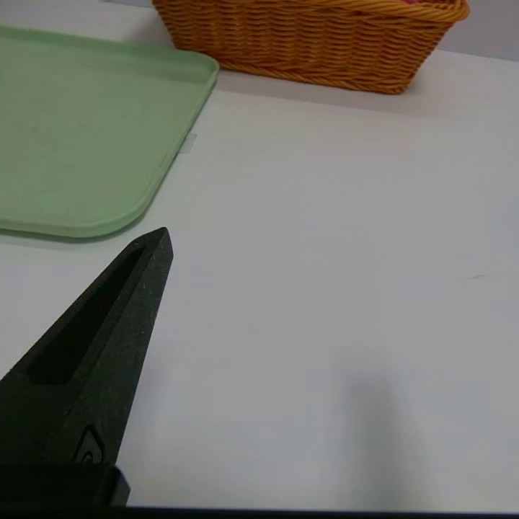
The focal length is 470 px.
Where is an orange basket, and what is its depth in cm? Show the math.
Position in the image: (349, 44)
Endpoints: (176, 46), (435, 46)
Apparent size = 435 − 176 = 259 px
True size ≈ 23.7 cm
Distance = focal length × true size / apparent size = 470 × 23.7 / 259 = 43.0 cm
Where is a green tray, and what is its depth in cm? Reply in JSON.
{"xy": [19, 127], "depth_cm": 33.0}
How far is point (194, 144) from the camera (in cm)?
34.3
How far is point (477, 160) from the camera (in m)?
0.376
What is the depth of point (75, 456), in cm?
6.9
